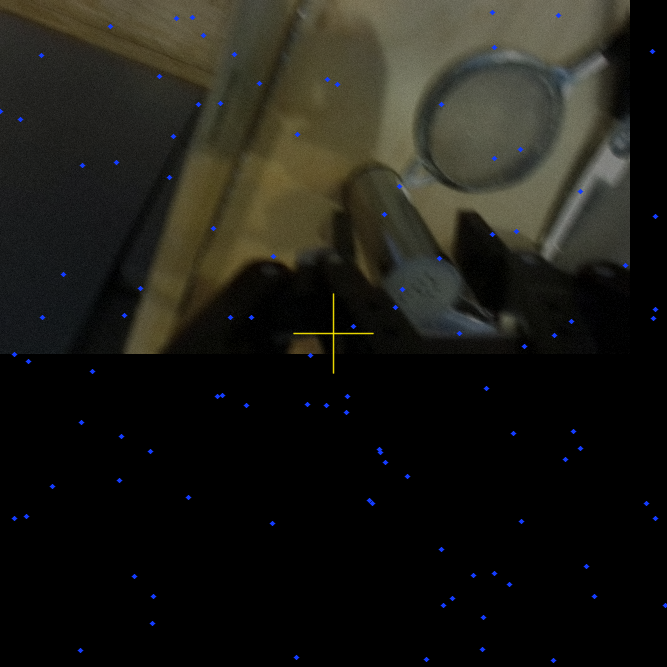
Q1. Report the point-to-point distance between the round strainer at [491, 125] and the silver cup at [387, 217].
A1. Approx. 3.1 inches.

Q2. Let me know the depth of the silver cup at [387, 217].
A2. Approx. 7.2 inches.

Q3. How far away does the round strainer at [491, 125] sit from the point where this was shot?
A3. Approx. 8.4 inches.

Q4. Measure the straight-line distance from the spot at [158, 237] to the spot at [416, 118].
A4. Approx. 8.5 inches.

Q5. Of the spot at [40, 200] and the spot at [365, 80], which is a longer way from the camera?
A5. The spot at [40, 200].

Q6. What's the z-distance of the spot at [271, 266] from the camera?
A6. Approx. 4.6 inches.

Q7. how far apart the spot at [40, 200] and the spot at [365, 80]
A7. Approx. 10.0 inches.

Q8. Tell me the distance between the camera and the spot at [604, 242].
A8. Approx. 10.0 inches.

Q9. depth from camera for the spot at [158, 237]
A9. Approx. 12.8 inches.

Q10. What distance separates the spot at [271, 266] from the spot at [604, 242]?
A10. Approx. 9.2 inches.

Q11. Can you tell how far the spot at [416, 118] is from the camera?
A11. Approx. 8.4 inches.

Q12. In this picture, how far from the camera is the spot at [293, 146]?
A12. Approx. 8.4 inches.

